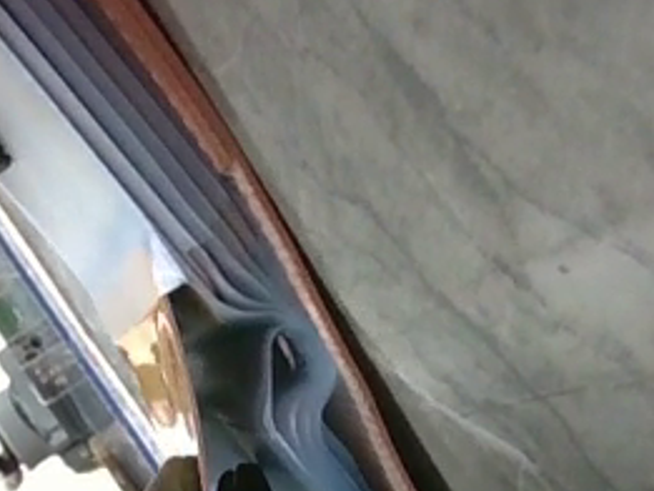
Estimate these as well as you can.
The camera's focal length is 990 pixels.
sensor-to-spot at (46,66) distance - 11.6 centimetres
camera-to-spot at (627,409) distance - 6.9 centimetres
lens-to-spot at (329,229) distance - 10.0 centimetres
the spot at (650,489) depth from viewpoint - 7.2 centimetres
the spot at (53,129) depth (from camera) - 12.8 centimetres
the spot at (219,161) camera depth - 10.7 centimetres
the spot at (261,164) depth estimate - 10.6 centimetres
